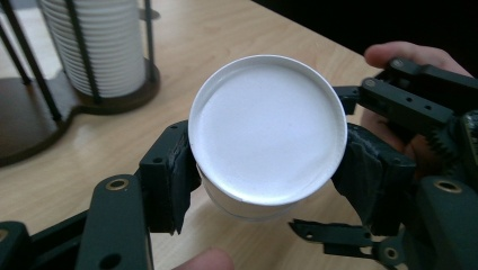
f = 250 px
Please work out how wide the white paper cup located at [267, 120] is. In cm, please. A rough figure will do.
6cm
What depth does the camera see the white paper cup located at [267, 120] at in cm? A rough figure will do.
9cm
